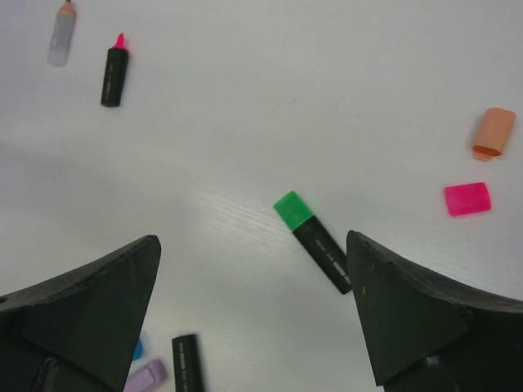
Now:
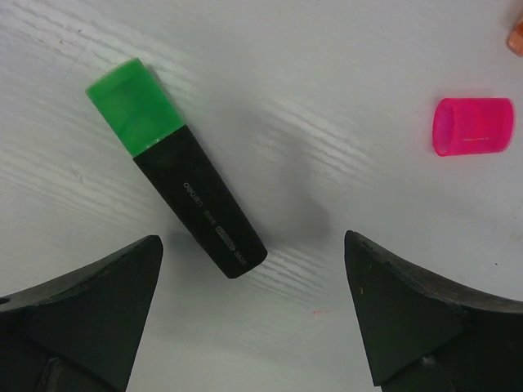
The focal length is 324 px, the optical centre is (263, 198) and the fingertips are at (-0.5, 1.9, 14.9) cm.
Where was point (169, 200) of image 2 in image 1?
[309, 249]
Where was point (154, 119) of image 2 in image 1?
[300, 214]
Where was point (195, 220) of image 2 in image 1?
[321, 259]
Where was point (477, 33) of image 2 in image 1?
[454, 155]
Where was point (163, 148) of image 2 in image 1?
[304, 225]
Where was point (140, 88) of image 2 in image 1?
[294, 201]
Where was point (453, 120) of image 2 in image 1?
[453, 196]
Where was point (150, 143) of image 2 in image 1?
[299, 224]
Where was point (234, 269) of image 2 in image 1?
[345, 287]
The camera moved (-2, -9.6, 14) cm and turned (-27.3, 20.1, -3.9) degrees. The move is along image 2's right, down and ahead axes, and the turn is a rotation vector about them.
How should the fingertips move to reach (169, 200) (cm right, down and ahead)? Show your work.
Match in image 1: (309, 249)
Lens distortion: small
Without the rotation = (309, 249) rotated by (27.3, -20.1, 3.9) degrees = (193, 88)
Parallax in y = 88 − 200 = -112 px
Pixels from centre = 88 − 198 = -110 px
Depth = (focal length × move down − pixels from centre × move ahead) / parallax = (324 × (-9.6) − (-110) × 14) / (-112) = (-3110.4 − (-1540)) / (-112) = -1570.4 / (-112) = 14.0 cm
Right of the camera = (x − centre x) × depth / focal length = (169 − 263) × 14.0 / 324 = -4.1 cm
Down from the camera = (y − centre y) × depth / focal length = (200 − 198) × 14.0 / 324 = 0.1 cm
Offset = (right, down, depth) − fingertips = (-4.1, 0.1, 14.0) − (-0.5, 1.9, 14.9) = (-3.6, -1.8, -0.9) cm
Between the fingers? no
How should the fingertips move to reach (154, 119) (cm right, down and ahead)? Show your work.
Match in image 1: (300, 214)
Lens distortion: small
Without the rotation = (300, 214) rotated by (27.3, -20.1, 3.9) degrees = (185, 46)
Parallax in y = 46 − 119 = -73 px
Pixels from centre = 46 − 198 = -152 px
Depth = (focal length × move down − pixels from centre × move ahead) / parallax = (324 × (-9.6) − (-152) × 14) / (-73) = (-3110.4 − (-2128)) / (-73) = -982.4 / (-73) = 13.5 cm
Right of the camera = (x − centre x) × depth / focal length = (154 − 263) × 13.5 / 324 = -4.5 cm
Down from the camera = (y − centre y) × depth / focal length = (119 − 198) × 13.5 / 324 = -3.3 cm
Offset = (right, down, depth) − fingertips = (-4.5, -3.3, 13.5) − (-0.5, 1.9, 14.9) = (-4.0, -5.2, -1.4) cm
Between the fingers? no
